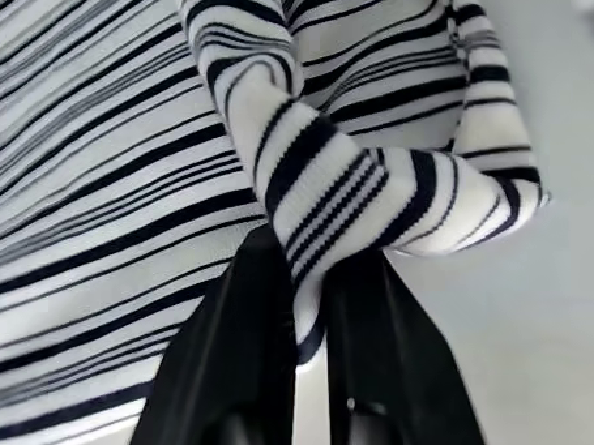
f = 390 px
Between the T-shirt at (333, 188) and point (257, 289), the distance is 2.1 centimeters.
Between point (430, 63) and point (218, 311), the distance is 9.6 centimeters.
Between point (137, 137) and point (41, 76), the distance is 6.9 centimeters.
Between point (24, 371) and point (142, 120), the distance is 10.4 centimeters.
The depth of point (218, 311) is 6.3 centimeters.
From the camera's viewpoint, the closer of point (24, 371) and the T-shirt at (333, 188) is the T-shirt at (333, 188).
Weighing point (142, 120) against point (257, 289) for camera distance, the nearer is point (257, 289).
